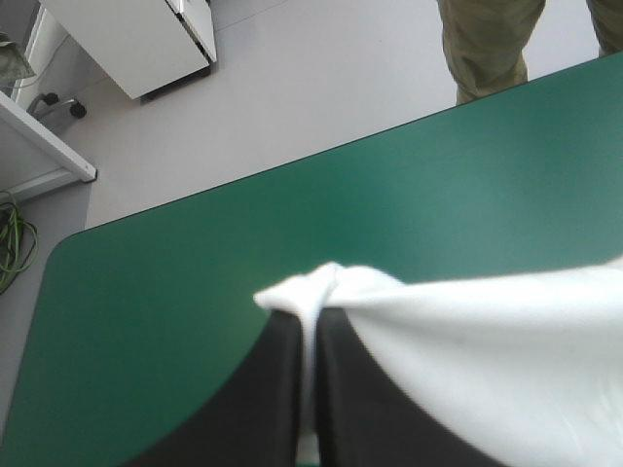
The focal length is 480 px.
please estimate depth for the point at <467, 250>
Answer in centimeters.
Estimated at 39.1 centimeters.
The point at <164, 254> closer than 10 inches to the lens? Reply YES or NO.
NO.
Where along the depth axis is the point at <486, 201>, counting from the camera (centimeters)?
Roughly 41.0 centimeters.
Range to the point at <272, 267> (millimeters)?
The depth is 450 millimeters.
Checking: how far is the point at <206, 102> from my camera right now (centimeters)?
Close to 198.8 centimeters.
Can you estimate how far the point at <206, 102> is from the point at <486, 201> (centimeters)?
My estimate is 173.2 centimeters.
